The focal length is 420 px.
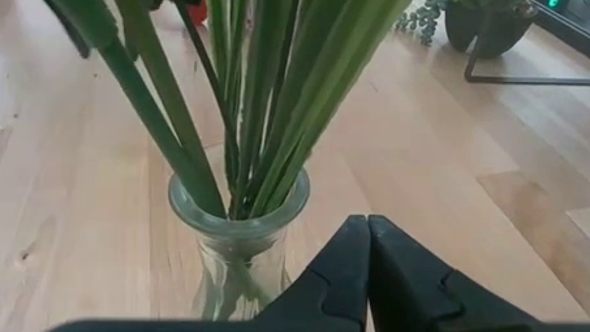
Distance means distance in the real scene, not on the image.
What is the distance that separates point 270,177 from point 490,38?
1.439 ft

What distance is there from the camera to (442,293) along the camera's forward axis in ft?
0.213

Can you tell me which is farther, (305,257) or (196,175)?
(305,257)

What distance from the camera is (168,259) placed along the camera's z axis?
0.243m

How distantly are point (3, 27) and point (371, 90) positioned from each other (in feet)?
1.238

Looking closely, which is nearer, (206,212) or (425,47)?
(206,212)

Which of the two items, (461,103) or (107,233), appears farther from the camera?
(461,103)

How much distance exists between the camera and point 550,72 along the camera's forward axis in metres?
0.464

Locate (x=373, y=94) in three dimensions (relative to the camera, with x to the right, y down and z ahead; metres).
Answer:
(0.075, -0.068, 0.400)

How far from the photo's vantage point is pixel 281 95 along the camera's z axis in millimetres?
83

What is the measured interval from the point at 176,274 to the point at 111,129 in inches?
5.82

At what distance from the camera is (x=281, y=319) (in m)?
0.058

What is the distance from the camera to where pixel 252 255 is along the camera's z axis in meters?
0.113

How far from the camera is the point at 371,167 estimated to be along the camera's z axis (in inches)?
12.43

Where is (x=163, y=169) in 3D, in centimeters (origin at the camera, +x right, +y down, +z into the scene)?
(-9.0, 0.3, 30.0)

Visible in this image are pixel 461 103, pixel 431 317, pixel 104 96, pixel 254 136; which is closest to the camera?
pixel 431 317

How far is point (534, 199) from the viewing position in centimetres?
29.9

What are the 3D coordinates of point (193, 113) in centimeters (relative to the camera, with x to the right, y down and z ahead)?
(-8.3, -4.3, 35.4)

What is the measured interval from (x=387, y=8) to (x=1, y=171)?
30.3cm

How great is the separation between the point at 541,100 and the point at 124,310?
41.3cm

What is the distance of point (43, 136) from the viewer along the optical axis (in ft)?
1.048

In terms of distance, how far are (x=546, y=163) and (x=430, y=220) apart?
0.444 ft

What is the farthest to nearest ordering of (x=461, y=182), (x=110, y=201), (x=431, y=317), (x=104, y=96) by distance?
(x=104, y=96) > (x=461, y=182) > (x=110, y=201) > (x=431, y=317)
